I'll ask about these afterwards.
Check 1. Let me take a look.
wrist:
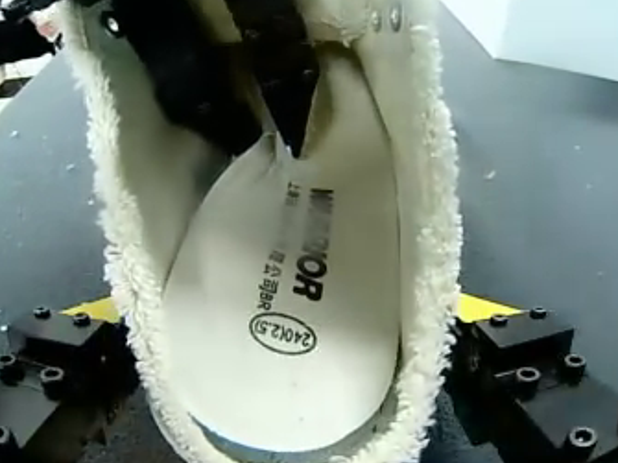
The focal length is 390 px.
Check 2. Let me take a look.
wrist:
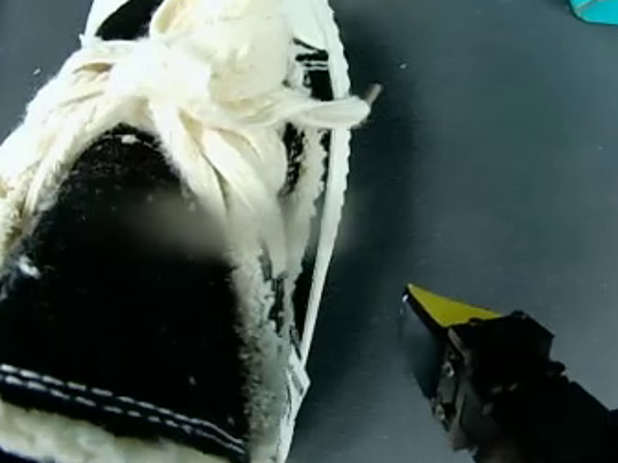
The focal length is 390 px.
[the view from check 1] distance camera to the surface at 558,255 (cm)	14.9
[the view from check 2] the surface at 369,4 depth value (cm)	14.5
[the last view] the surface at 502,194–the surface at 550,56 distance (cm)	7.5
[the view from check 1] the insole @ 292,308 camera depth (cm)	9.9
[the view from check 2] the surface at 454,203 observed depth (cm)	16.3
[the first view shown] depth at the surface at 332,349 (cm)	9.2
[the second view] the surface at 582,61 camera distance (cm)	15.3
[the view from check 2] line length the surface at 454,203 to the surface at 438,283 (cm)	3.6
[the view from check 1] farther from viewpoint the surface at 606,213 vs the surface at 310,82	surface at 606,213
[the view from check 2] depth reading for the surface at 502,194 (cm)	16.4
